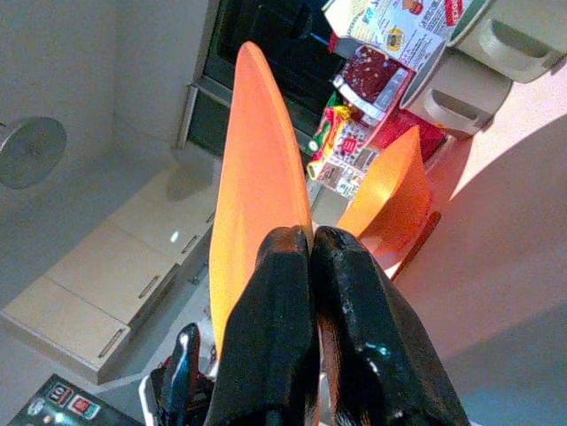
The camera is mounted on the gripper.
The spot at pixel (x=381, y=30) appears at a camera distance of 0.423 m.
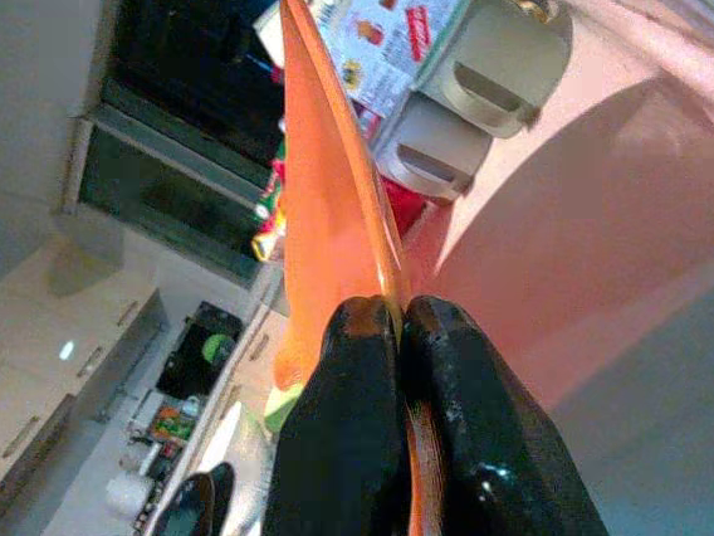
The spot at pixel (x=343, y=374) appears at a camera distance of 0.068 m.
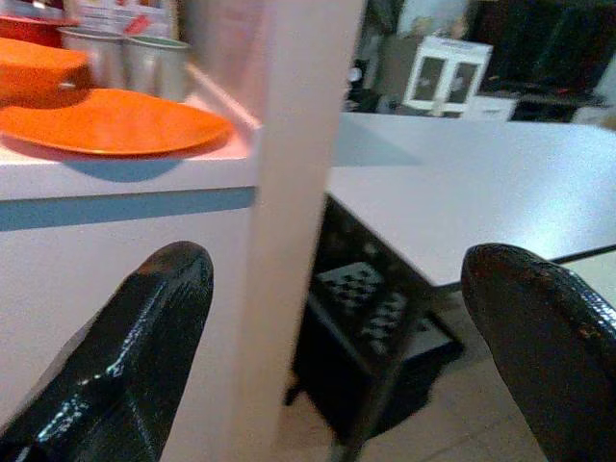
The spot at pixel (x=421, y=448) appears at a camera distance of 0.973 m.
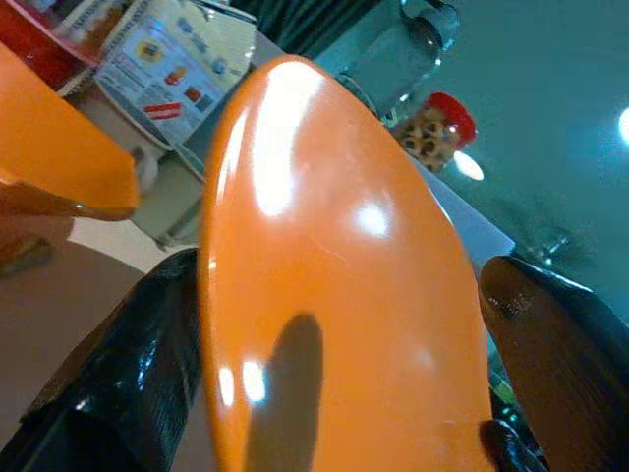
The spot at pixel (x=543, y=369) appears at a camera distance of 0.074 m.
